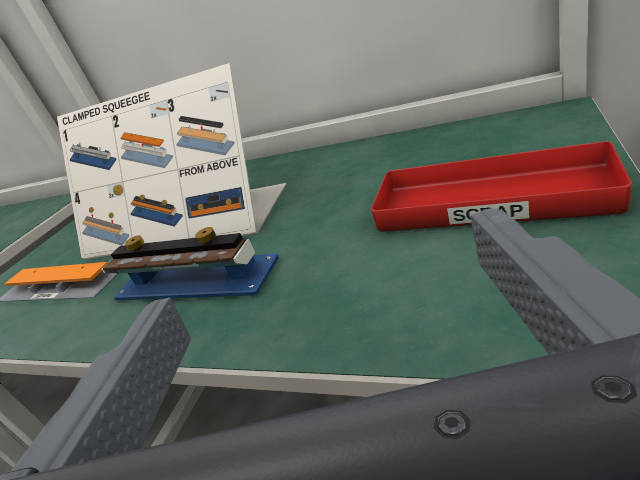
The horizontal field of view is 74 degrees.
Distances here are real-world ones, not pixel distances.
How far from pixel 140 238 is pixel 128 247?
22 mm

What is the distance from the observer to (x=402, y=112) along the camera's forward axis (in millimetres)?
948

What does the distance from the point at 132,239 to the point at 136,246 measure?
19 millimetres

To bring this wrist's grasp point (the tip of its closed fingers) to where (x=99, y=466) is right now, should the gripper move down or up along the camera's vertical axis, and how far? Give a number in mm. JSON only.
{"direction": "down", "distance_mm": 22}

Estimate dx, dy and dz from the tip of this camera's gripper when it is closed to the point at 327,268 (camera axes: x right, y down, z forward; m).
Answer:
(0.010, 0.026, 0.454)

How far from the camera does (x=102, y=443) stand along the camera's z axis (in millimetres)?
105

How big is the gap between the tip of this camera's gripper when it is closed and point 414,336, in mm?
329

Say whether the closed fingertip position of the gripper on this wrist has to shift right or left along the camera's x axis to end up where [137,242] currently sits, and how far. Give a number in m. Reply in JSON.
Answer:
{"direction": "left", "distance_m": 0.286}

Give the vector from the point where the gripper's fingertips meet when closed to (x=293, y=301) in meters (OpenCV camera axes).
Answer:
(-0.036, 0.068, 0.414)

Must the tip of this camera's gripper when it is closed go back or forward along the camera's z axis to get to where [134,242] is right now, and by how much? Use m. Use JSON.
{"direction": "forward", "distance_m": 0.508}

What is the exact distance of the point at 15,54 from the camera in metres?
1.215

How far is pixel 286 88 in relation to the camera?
3.427 ft

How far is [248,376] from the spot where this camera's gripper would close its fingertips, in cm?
37.4

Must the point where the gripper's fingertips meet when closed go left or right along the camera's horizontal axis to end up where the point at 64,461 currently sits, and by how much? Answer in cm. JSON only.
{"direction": "left", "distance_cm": 5.7}

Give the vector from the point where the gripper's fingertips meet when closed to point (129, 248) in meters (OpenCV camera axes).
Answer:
(-0.298, -0.001, 0.510)

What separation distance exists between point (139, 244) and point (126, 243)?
2.1 centimetres

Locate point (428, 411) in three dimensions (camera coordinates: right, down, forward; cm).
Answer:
(1.5, 2.4, 6.0)

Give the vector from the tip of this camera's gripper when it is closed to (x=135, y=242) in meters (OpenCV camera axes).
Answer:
(-0.288, -0.011, 0.507)

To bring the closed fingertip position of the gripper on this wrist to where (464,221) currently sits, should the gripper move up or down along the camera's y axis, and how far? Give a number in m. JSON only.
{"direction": "up", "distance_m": 0.040}

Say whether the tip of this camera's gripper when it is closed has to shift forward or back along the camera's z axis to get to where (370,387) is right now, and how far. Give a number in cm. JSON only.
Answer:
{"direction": "forward", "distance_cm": 28.2}
